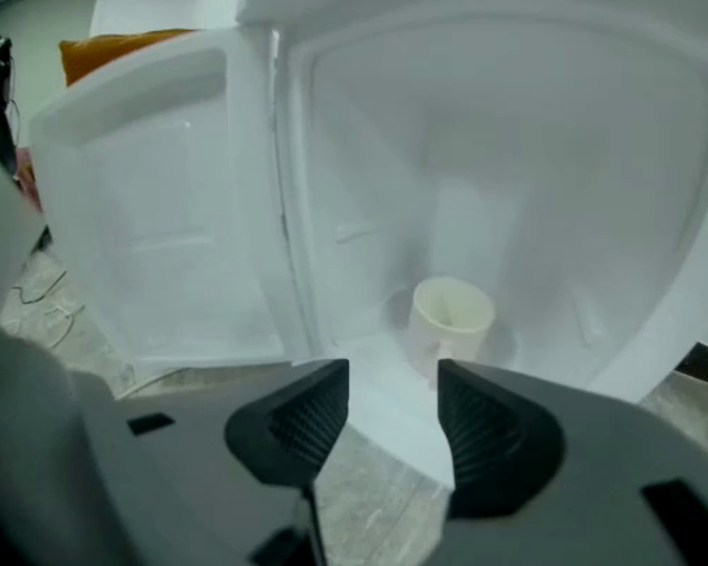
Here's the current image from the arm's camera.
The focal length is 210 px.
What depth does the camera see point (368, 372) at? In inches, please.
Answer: 10.2 in
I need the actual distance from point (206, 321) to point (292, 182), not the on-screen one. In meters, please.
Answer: 0.203 m
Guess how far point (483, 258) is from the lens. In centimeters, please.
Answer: 24.5 cm
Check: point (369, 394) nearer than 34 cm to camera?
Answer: yes
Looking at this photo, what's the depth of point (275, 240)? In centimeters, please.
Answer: 19.5 cm
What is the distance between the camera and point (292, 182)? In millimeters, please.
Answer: 162 mm
